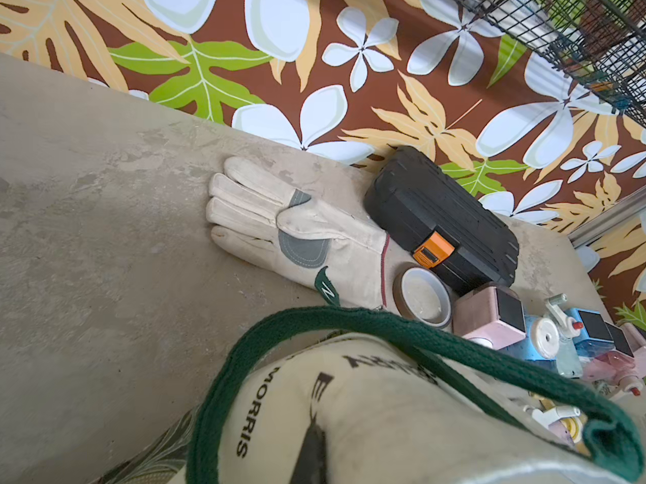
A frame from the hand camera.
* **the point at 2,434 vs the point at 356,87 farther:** point at 356,87
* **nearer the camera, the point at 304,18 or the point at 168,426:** point at 168,426
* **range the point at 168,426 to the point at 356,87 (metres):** 0.434
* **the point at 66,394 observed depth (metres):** 0.259
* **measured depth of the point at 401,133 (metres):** 0.548
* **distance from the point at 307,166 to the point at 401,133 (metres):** 0.161
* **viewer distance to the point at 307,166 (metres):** 0.517
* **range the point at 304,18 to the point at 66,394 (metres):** 0.418
